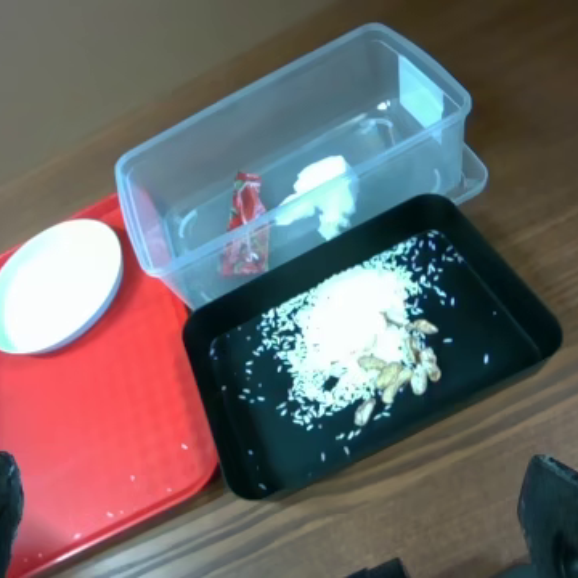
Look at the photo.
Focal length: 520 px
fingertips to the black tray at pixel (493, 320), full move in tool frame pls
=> Right 180 mm; down 129 mm; forward 303 mm.
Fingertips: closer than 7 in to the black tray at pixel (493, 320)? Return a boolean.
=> False
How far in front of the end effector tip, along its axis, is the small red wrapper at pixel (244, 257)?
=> 360 mm.
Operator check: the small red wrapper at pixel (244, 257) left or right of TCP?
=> Left.
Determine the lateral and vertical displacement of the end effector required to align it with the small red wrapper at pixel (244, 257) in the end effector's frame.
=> Left 25 mm; down 97 mm.
